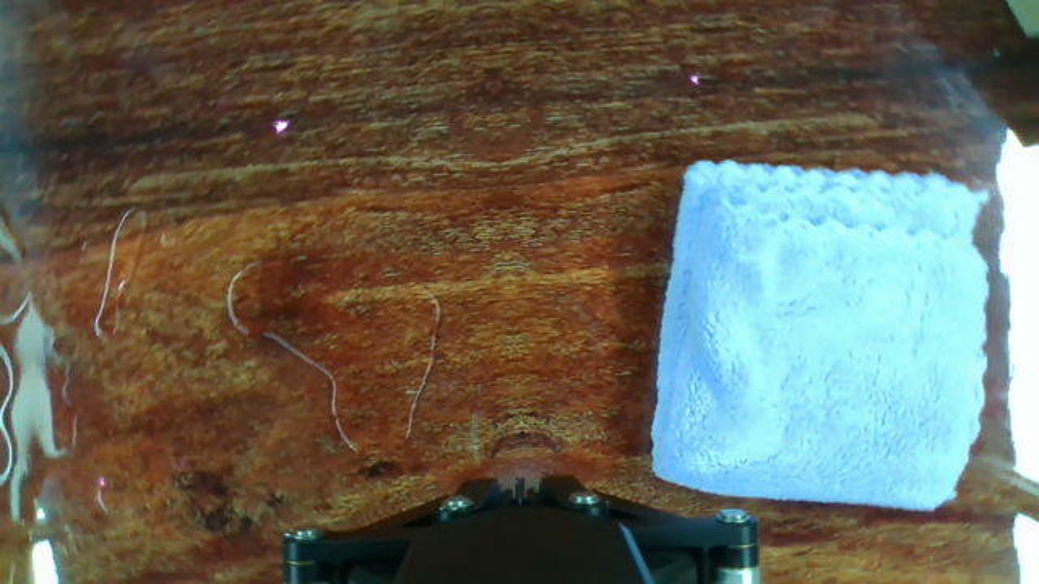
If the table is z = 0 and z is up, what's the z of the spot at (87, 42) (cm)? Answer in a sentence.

Its height is 0.0 cm.

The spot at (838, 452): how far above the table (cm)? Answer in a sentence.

It's 3.5 cm up.

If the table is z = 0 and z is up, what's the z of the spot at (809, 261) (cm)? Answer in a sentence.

It's 3.1 cm up.

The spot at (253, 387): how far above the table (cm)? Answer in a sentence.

Its height is 0.0 cm.

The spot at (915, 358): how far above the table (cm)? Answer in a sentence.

Its height is 3.3 cm.

